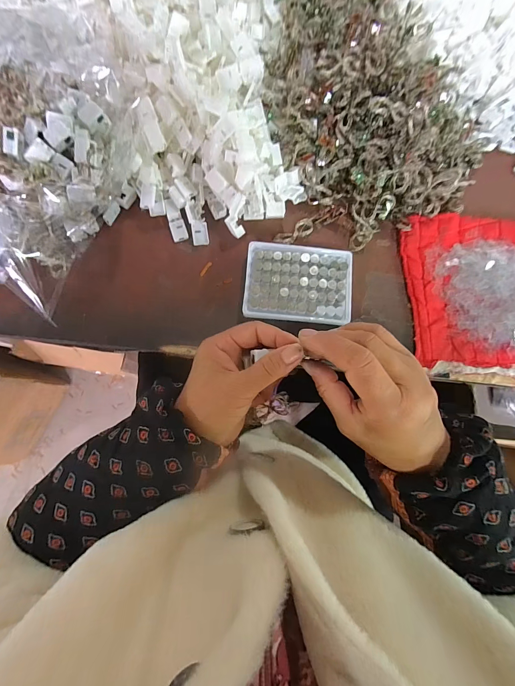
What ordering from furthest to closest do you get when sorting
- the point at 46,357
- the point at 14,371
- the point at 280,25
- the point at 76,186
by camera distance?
the point at 14,371
the point at 46,357
the point at 280,25
the point at 76,186

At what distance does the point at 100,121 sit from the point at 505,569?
587 mm

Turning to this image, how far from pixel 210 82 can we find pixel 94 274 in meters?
0.260

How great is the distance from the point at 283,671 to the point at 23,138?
50.0 centimetres

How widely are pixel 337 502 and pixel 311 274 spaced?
0.249 meters

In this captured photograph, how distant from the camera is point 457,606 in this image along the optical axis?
0.627ft

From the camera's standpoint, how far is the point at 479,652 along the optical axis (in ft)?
0.562

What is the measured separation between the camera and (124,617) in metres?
0.172

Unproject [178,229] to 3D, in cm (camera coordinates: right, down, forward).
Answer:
(-10.2, -14.6, 40.1)

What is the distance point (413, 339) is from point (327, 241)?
167mm

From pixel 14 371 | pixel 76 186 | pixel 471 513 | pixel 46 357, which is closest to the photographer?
pixel 471 513

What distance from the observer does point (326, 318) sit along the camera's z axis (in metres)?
0.377

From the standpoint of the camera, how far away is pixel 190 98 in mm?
353

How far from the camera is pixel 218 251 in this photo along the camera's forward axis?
0.402 metres

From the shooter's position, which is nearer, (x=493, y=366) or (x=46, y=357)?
(x=493, y=366)

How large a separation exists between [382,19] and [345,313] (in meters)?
0.361

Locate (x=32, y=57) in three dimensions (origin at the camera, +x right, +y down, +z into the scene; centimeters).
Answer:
(-29.5, -37.5, 40.6)

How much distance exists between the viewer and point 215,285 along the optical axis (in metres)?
0.390

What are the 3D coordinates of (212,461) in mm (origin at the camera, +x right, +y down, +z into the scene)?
(-35, 91, 237)

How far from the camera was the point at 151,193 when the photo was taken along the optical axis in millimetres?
384

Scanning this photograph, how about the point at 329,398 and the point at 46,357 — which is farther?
the point at 46,357

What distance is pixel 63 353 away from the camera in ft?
2.687
